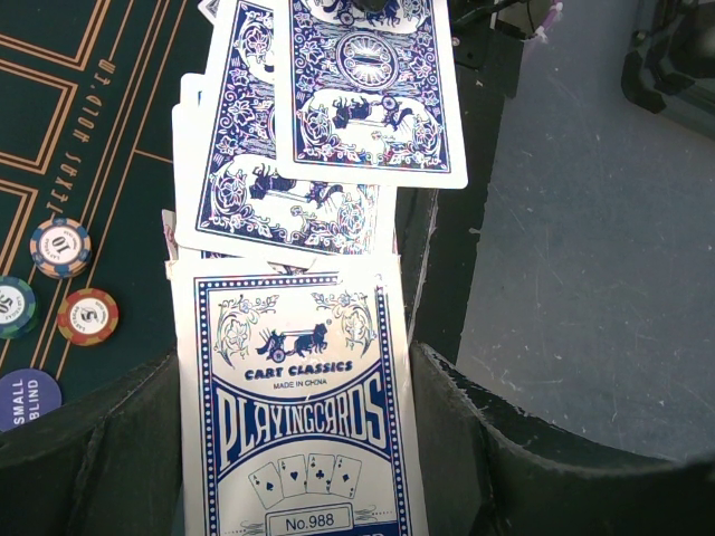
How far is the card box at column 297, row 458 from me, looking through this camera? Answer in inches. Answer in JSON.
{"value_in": 5}
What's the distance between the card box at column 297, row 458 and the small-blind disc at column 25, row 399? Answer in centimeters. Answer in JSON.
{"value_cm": 30}
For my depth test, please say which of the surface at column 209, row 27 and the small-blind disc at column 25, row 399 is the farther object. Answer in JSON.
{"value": "surface at column 209, row 27"}
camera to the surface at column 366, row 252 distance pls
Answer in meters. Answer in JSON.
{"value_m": 0.14}
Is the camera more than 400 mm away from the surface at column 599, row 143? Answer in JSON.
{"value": true}
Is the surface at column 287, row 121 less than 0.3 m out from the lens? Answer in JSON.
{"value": true}
